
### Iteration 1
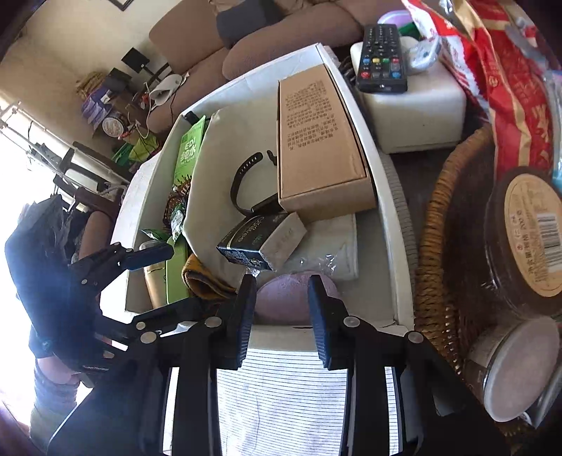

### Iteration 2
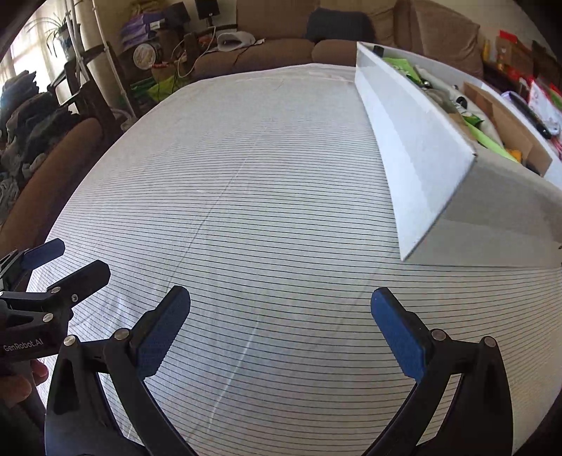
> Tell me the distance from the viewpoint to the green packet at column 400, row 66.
24 cm
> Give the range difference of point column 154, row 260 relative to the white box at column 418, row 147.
6 cm
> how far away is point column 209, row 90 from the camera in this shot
42 cm
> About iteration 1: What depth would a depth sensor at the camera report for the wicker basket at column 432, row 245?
12 cm
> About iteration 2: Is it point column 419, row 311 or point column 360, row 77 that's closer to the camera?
Point column 419, row 311
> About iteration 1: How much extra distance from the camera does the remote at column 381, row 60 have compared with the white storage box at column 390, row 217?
3 cm
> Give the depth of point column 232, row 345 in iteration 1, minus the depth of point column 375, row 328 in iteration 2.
-5 cm
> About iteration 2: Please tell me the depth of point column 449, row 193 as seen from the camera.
8 cm
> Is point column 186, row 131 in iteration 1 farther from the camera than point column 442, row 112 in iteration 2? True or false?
True
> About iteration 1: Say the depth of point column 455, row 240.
13 cm
